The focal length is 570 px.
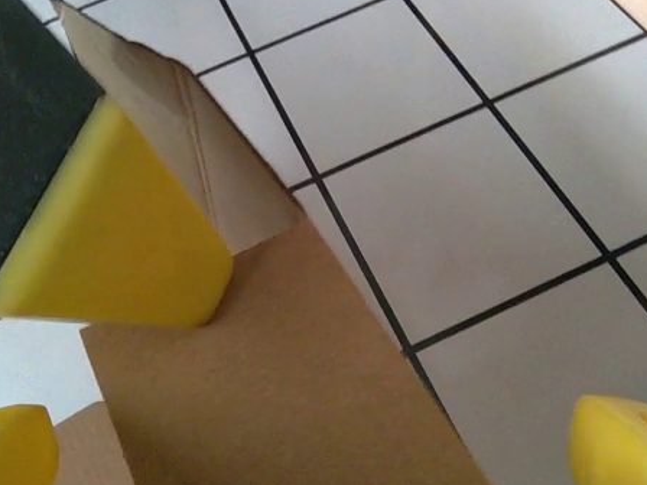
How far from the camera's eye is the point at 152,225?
3.54 inches

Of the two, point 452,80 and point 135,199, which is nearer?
point 135,199

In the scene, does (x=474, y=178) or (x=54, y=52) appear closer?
(x=54, y=52)

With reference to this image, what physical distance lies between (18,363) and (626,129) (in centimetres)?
31.9

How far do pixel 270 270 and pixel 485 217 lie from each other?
0.189m

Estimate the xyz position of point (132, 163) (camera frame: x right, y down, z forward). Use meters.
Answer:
(-0.029, -0.012, 0.084)

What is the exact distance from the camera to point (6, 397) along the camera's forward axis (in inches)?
10.14

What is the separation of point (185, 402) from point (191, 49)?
29.4 cm

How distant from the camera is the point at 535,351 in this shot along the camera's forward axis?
9.71 inches

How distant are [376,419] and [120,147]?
0.059 meters

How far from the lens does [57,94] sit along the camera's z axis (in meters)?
0.079

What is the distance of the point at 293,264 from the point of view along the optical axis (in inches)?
4.31

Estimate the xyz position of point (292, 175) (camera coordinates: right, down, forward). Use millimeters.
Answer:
(-16, -35, 297)

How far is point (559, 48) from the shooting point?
1.034 ft

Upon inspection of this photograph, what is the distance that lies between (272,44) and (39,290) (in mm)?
292

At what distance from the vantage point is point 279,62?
1.090 ft

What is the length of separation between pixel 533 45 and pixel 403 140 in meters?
0.095

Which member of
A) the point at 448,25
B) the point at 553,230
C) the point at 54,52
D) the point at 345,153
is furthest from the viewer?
the point at 448,25

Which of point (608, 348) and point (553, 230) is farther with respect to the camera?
point (553, 230)

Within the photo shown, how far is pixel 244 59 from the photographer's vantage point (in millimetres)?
336

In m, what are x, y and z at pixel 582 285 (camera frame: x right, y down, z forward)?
(0.114, 0.019, 0.257)

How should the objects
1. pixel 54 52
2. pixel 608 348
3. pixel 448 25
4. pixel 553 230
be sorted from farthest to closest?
pixel 448 25 → pixel 553 230 → pixel 608 348 → pixel 54 52

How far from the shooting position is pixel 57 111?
0.079 m
